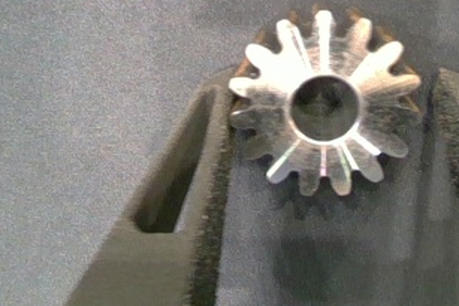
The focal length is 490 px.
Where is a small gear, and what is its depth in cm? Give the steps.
Position in the image: (325, 106)
Edges: (239, 102), (413, 102)
Size in the image = 413 − 239 = 174 px
True size ≈ 3.9 cm
Distance from the camera = focal length × true size ÷ size in the image = 490 × 3.9 ÷ 174 = 11.0 cm
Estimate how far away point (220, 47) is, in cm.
12.6
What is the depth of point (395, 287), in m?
0.15
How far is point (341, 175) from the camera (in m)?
0.11
